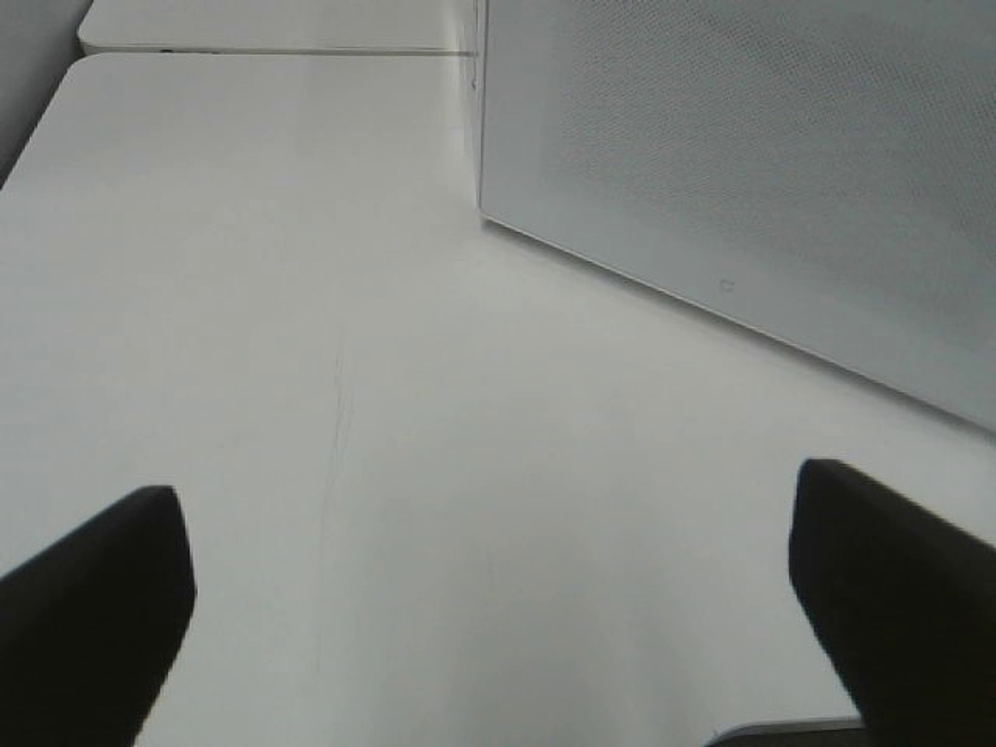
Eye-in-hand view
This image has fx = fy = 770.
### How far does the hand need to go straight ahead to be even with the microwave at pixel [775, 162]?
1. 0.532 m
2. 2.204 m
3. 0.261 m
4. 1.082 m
3. 0.261 m

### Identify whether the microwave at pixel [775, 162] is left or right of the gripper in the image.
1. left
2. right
2. right

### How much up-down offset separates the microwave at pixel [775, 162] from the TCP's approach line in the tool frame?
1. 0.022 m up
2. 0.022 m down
1. 0.022 m up

